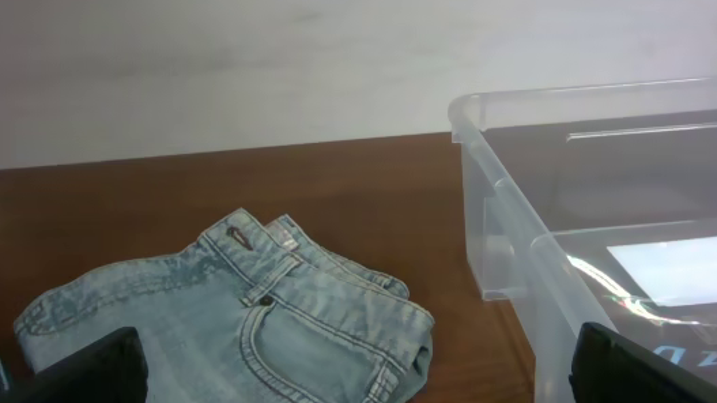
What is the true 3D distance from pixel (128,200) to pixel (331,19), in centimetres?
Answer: Around 33.4 cm.
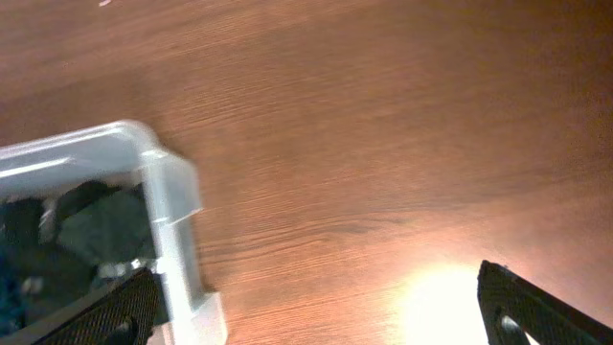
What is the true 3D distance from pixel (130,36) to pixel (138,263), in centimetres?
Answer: Around 28.9 cm.
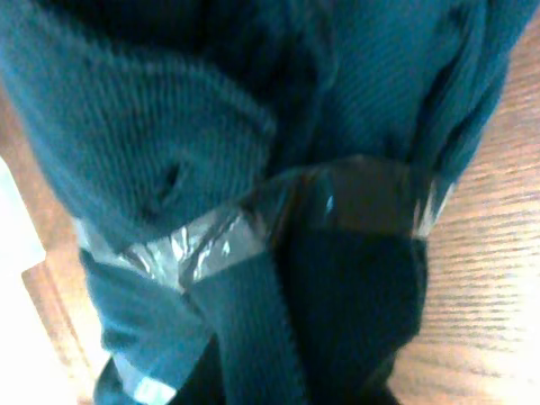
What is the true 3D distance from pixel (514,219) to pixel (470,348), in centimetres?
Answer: Around 4.7 cm.
